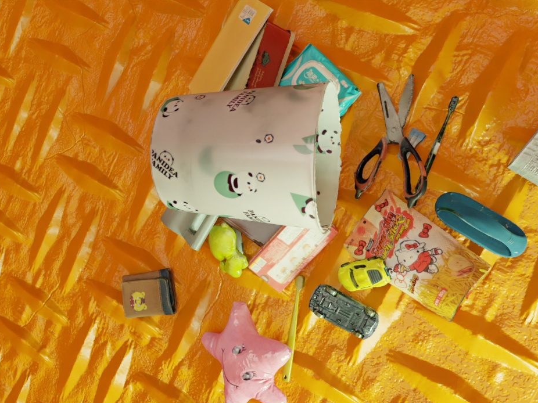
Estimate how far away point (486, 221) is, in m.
0.77
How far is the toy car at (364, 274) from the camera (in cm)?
86.4
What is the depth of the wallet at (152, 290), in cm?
104.5
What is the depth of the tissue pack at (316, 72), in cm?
91.4
